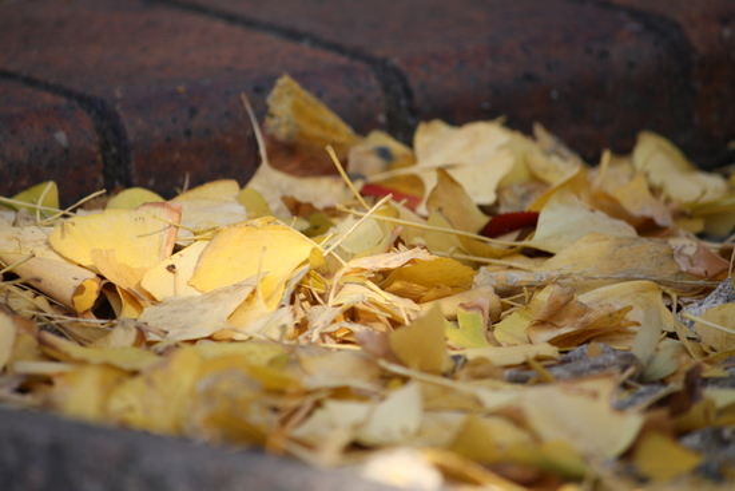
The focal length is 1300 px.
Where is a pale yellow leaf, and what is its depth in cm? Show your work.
Location: (581, 416)
Edges: (521, 398), (636, 432)
Size in the image = √((636 − 521)² + (432 − 398)²) = 120 px
Actual size ≈ 3.8 cm
Distance from the camera = focal length × actual size ÷ size in the image = 1300 × 3.8 ÷ 120 = 41.2 cm
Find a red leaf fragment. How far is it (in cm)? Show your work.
Location: (509, 222)
Edges: (480, 232), (537, 214)
Size in the image = √((537 − 480)² + (232 − 214)²) = 60 px
Actual size ≈ 2.8 cm
Distance from the camera = focal length × actual size ÷ size in the image = 1300 × 2.8 ÷ 60 = 60.7 cm
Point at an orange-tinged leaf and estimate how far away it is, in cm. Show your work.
Location: (615, 261)
Edges: (537, 269), (675, 261)
Size in the image = √((675 − 537)² + (269 − 261)²) = 138 px
Actual size ≈ 5.9 cm
Distance from the camera = focal length × actual size ÷ size in the image = 1300 × 5.9 ÷ 138 = 55.6 cm
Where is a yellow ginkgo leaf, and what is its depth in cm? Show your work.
Location: (120, 236)
Edges: (51, 242), (175, 229)
Size in the image = √((175 − 51)² + (242 − 229)²) = 125 px
Actual size ≈ 5.1 cm
Distance from the camera = focal length × actual size ÷ size in the image = 1300 × 5.1 ÷ 125 = 53.0 cm
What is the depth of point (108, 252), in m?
0.512
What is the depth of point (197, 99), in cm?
67.4
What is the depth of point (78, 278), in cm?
51.7
